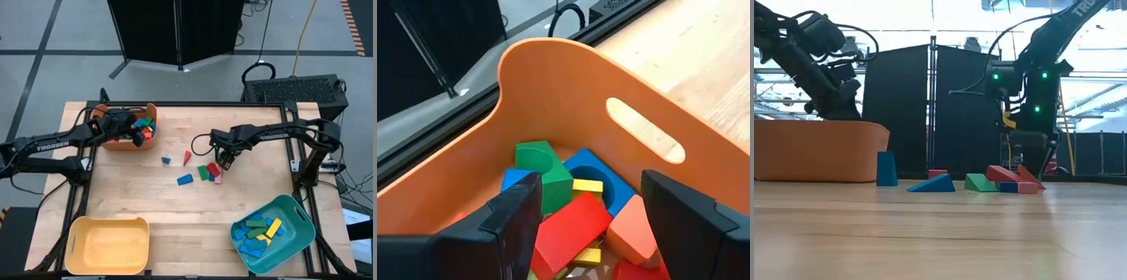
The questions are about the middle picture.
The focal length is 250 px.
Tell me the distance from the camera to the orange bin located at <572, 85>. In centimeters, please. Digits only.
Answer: 17.7
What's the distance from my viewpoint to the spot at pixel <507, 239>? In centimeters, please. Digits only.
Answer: 6.9
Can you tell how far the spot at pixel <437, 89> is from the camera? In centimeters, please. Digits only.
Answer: 135.8
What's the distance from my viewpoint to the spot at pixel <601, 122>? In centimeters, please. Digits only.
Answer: 18.4
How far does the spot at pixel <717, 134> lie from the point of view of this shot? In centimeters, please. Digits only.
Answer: 12.2
